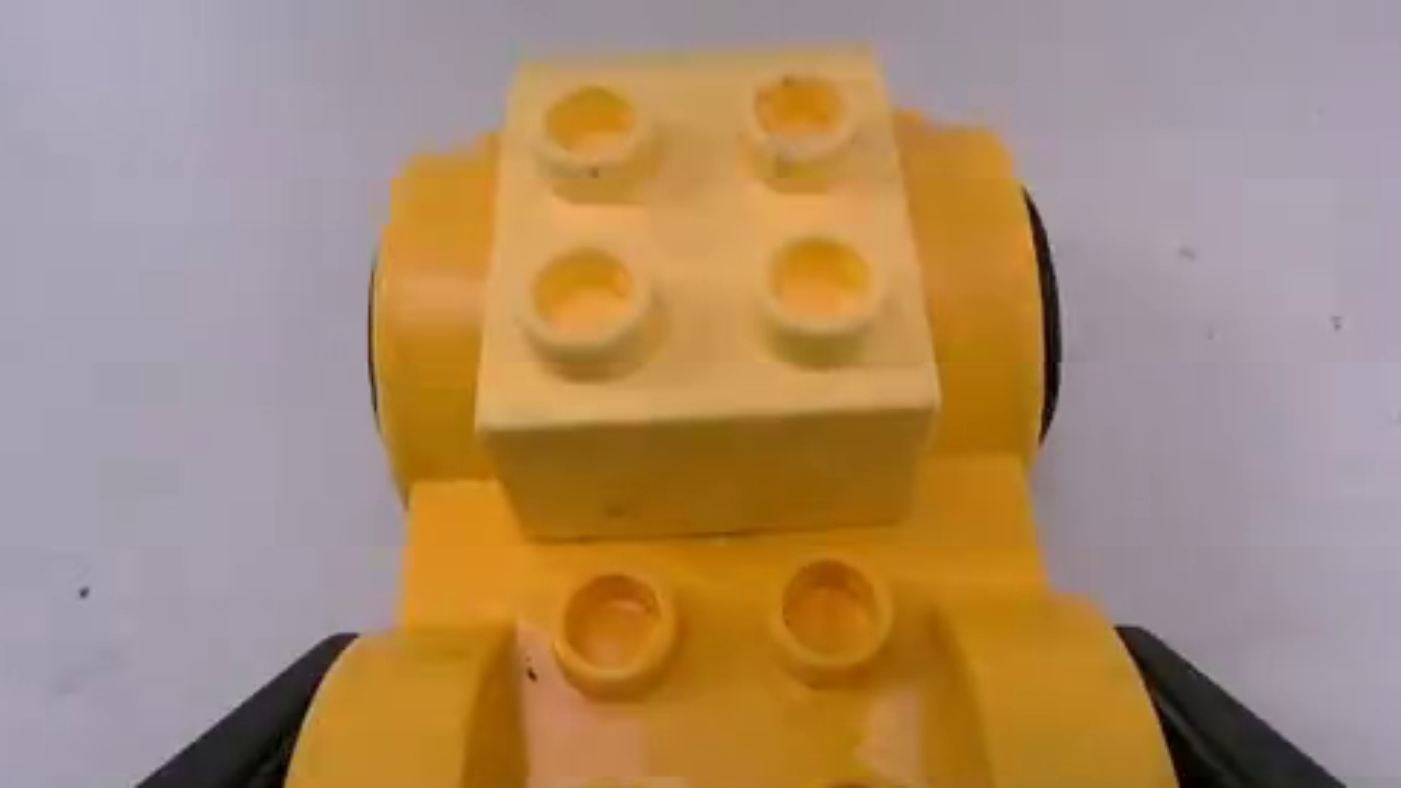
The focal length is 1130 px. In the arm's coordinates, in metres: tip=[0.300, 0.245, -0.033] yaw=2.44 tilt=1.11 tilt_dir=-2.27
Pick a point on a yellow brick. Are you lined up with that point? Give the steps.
Yellow brick: pixel (709, 355)
Where the gripper would land, going straight down: (748, 697)
Offset right in the image ≈ -0.002 m
Offset up in the image ≈ 0.014 m
Image right, in the arm's axes = (cos(yaw), sin(yaw)) = (cos(2.44), sin(2.44)) = (-0.764, 0.645)
Image up, in the arm's axes = (-sin(yaw), cos(yaw)) = (-0.645, -0.764)
Move = offset right · image right + offset up · image up = -0.002 · (-0.764, 0.645) + 0.014 · (-0.645, -0.764) = (-0.008, -0.012) m
New position = tip + move = (0.300, 0.245) + (-0.008, -0.012) = (0.292, 0.233) m
Distance to move = √((-0.008)² + (-0.012)²) = 0.014 m
Lined up (within 0.02 m)? 0.014 < 0.02, so yes
